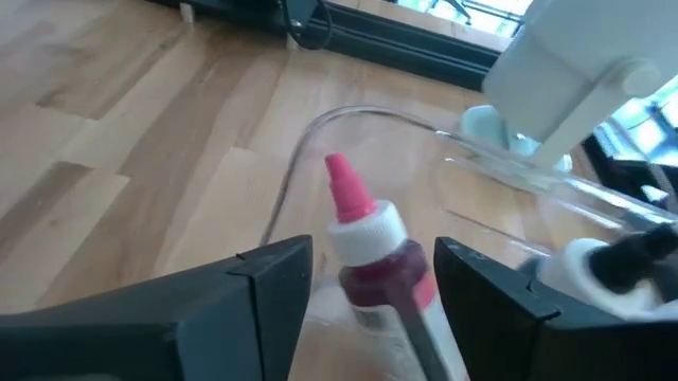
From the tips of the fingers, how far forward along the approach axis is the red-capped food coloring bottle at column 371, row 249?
Something like 7 millimeters.
